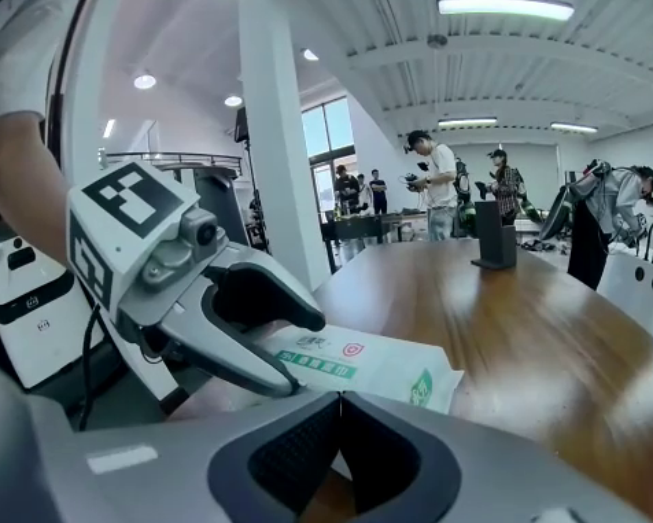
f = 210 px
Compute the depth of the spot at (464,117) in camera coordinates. about 130.6 inches
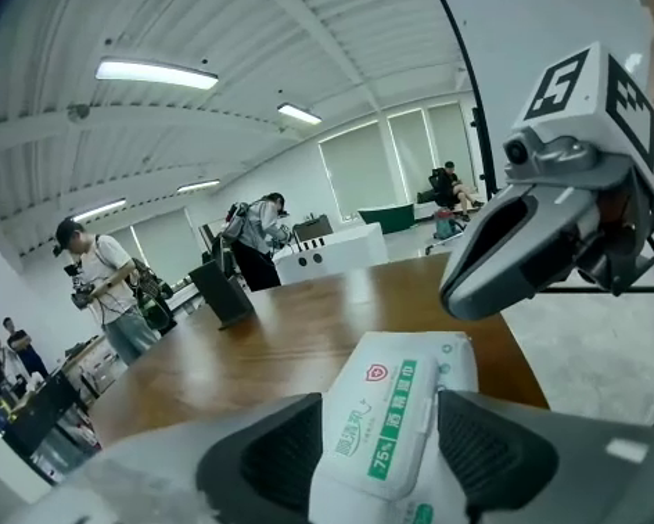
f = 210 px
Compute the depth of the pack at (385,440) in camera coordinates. about 3.4 inches
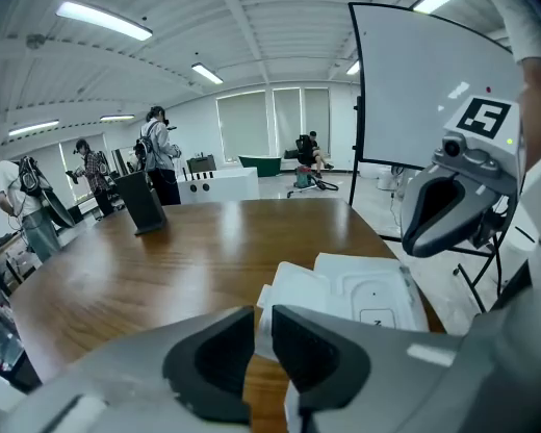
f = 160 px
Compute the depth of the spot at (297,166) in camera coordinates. about 175.8 inches
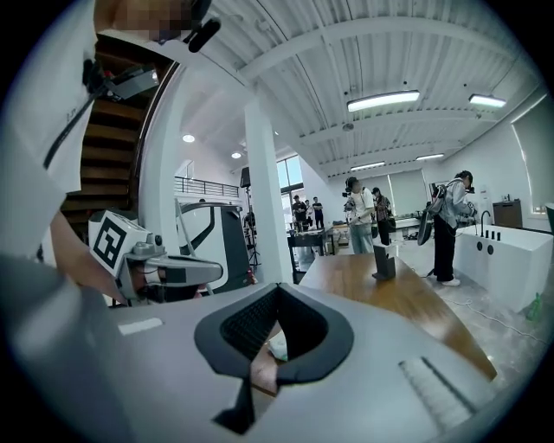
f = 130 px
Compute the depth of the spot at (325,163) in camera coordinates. about 161.9 inches
